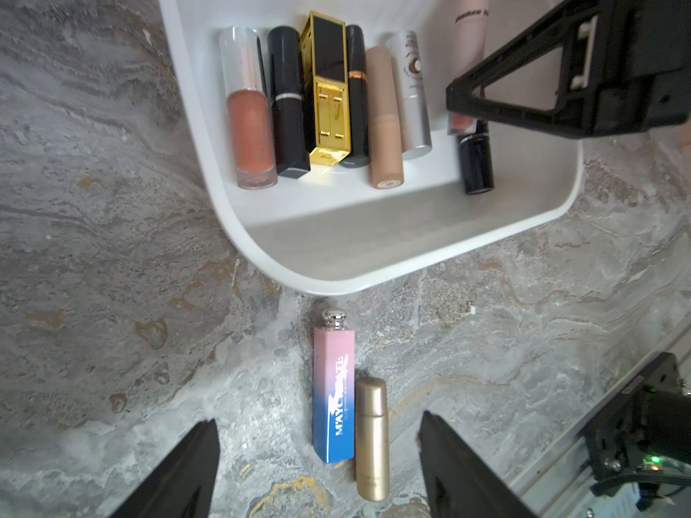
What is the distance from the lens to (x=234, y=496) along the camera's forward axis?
15.0 cm

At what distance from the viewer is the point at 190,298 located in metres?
0.147

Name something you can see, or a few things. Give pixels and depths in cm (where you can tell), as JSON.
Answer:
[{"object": "pink-and-blue lipstick", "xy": [332, 386], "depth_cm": 16.3}, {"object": "table", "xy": [46, 225], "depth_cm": 12.0}, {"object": "storage box", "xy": [315, 269]}]

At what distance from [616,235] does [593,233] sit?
4.8 cm

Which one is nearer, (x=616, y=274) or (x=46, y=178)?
(x=46, y=178)

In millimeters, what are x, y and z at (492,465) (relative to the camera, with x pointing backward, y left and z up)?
(-244, -118, -157)

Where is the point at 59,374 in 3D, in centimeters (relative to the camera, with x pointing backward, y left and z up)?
(-11.9, 13.0, -4.9)

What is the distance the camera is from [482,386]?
9.65 inches

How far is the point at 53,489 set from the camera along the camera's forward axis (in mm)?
114

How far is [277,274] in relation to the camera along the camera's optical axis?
0.105 metres

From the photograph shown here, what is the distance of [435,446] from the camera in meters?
0.084

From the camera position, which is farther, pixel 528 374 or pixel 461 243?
pixel 528 374

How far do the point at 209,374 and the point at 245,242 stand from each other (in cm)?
8.9

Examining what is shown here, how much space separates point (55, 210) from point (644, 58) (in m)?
0.267

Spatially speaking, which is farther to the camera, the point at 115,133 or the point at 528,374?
the point at 528,374

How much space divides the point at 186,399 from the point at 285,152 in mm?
133

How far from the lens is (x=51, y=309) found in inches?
4.69

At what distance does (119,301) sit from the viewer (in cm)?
13.2
